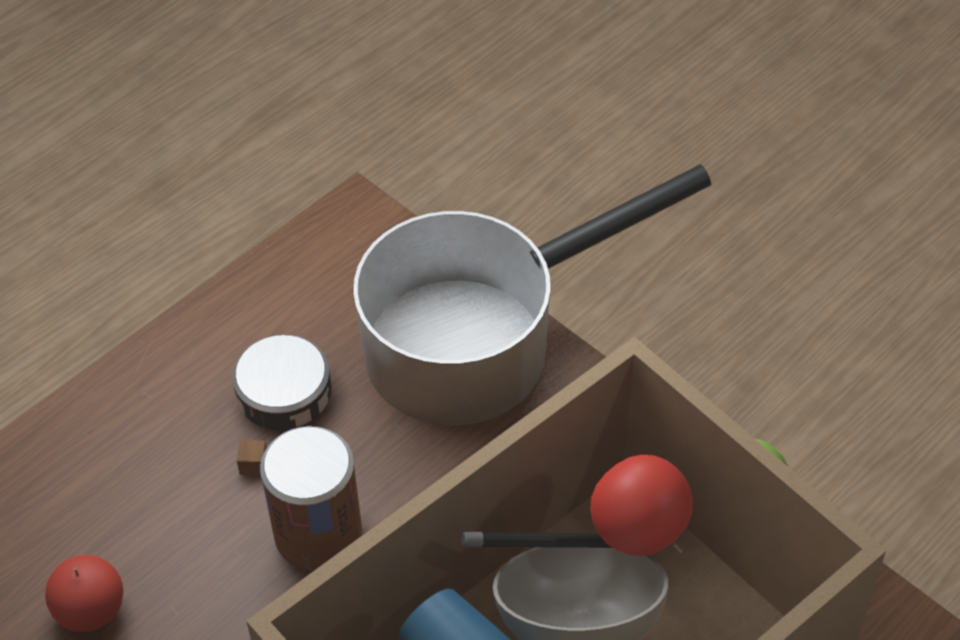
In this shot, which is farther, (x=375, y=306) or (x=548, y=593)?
(x=375, y=306)

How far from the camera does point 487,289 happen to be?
163.2cm

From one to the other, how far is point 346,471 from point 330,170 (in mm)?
1271

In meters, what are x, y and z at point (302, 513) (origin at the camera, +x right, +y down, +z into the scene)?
(-0.140, 0.152, 1.380)

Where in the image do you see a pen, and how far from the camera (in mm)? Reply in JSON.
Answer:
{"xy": [533, 540], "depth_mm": 1321}

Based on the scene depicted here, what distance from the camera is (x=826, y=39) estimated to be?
276.1cm

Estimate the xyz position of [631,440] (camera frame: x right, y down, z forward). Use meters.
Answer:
(0.126, 0.100, 1.462)

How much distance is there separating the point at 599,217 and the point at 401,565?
1.291ft

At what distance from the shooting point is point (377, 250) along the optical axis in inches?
61.24

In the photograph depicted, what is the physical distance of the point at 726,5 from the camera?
9.230ft

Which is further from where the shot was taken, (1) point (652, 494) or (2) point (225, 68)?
(2) point (225, 68)

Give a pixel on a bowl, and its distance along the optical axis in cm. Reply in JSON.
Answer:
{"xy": [580, 594], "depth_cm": 135.7}

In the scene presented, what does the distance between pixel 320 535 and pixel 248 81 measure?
144.1cm

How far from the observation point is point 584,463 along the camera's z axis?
1440mm

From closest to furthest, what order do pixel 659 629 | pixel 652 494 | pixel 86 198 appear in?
1. pixel 652 494
2. pixel 659 629
3. pixel 86 198

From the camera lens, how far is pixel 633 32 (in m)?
2.777

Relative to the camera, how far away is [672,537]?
51.15 inches

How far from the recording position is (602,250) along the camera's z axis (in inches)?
98.37

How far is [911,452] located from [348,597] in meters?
1.184
